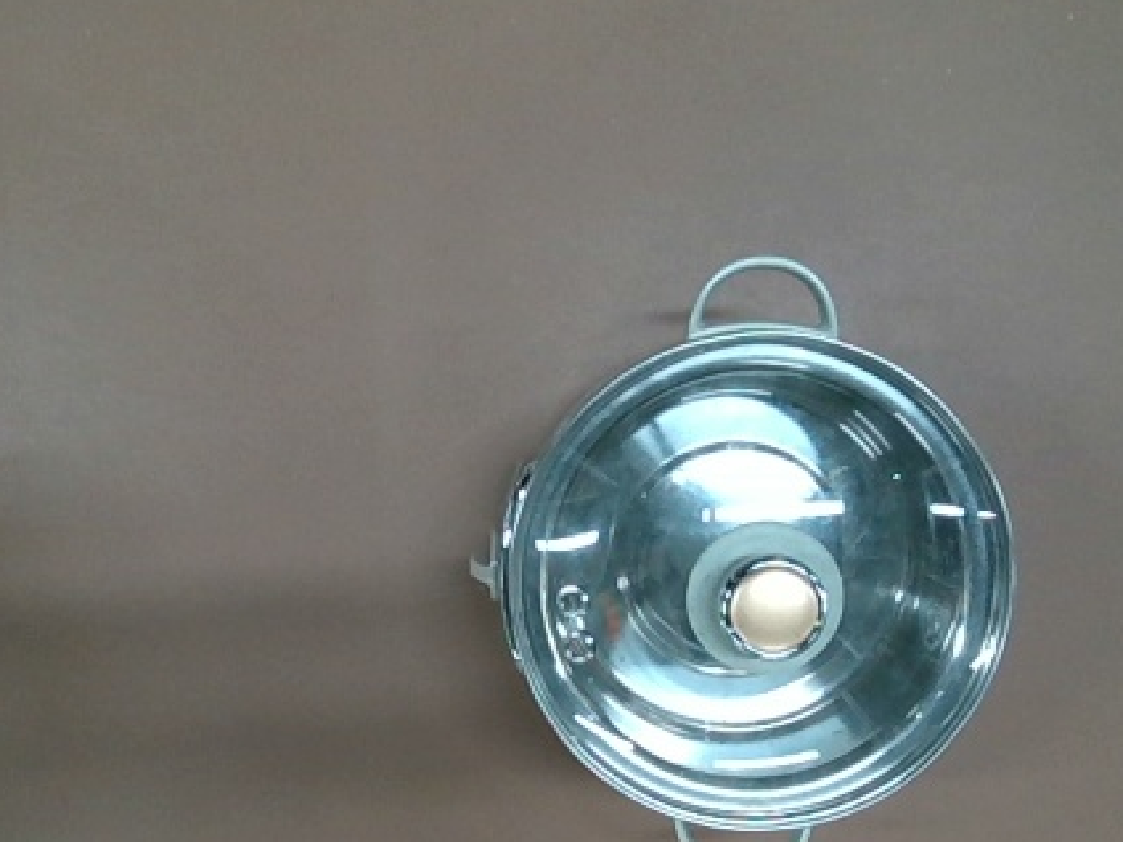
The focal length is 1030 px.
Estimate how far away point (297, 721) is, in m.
0.64
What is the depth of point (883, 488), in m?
0.53
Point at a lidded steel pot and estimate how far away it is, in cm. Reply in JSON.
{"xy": [761, 605], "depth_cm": 43.1}
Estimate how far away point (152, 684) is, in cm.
63.9
